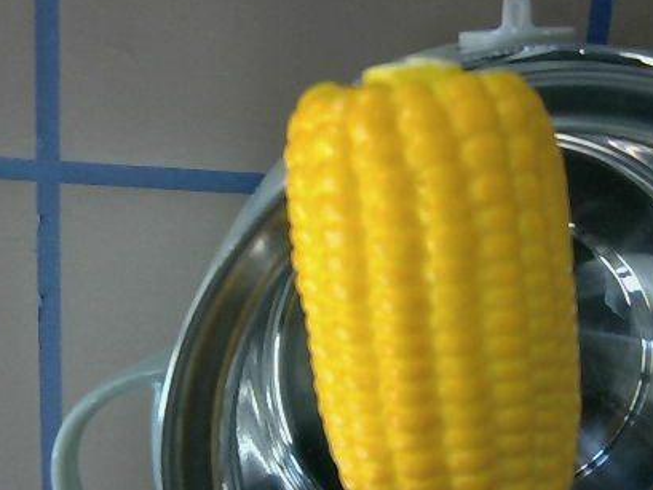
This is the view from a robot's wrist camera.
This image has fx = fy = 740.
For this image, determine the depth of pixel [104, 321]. About 35.6 cm from the camera.
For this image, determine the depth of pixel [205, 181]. About 34.1 cm from the camera.
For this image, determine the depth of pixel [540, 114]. About 11.8 cm from the camera.
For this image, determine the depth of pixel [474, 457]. About 11.9 cm from the camera.
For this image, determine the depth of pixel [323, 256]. About 12.0 cm from the camera.
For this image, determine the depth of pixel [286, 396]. About 30.5 cm from the camera.
